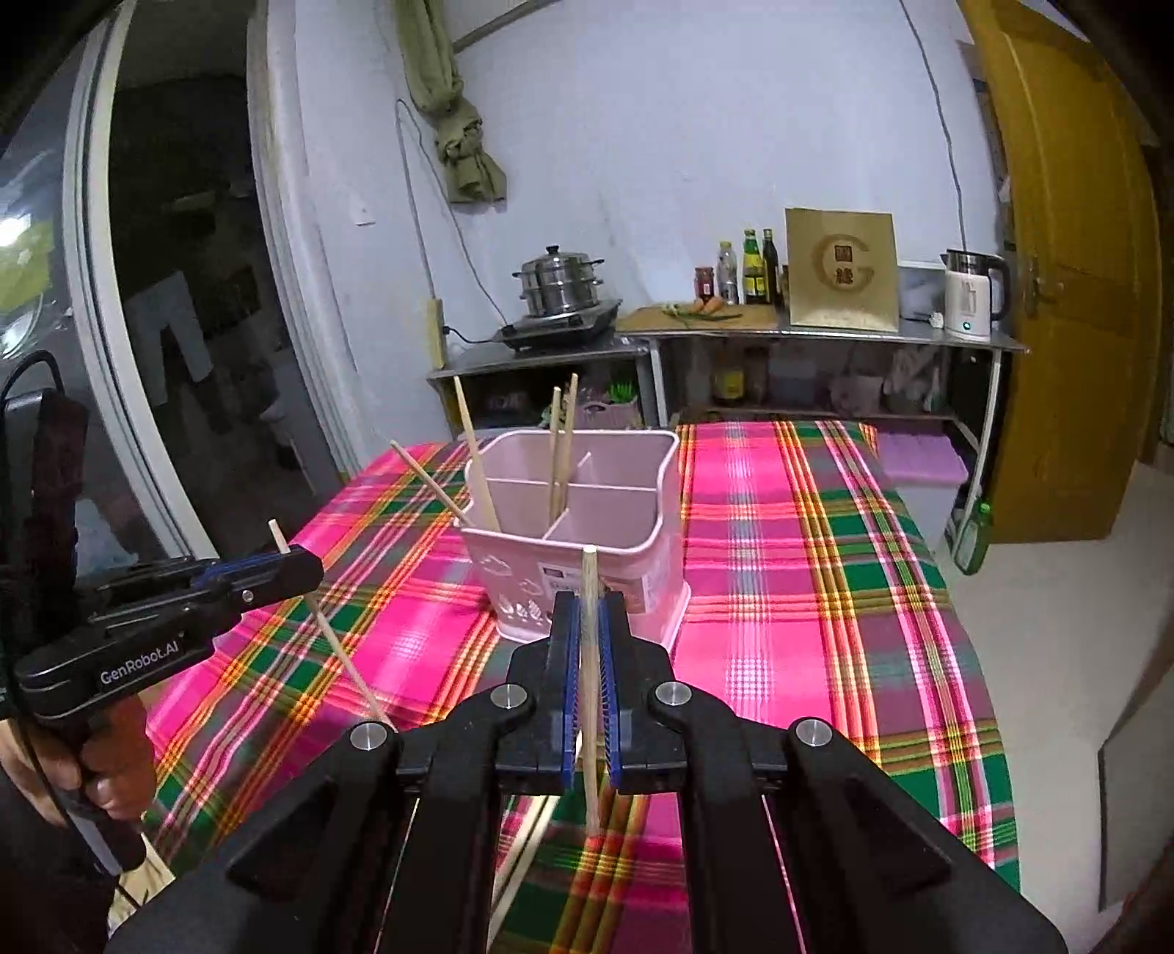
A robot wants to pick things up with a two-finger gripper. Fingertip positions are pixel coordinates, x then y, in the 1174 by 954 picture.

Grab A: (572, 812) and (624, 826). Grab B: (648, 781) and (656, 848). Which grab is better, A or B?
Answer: A

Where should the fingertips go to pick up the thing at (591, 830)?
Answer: [[594, 856], [597, 783]]

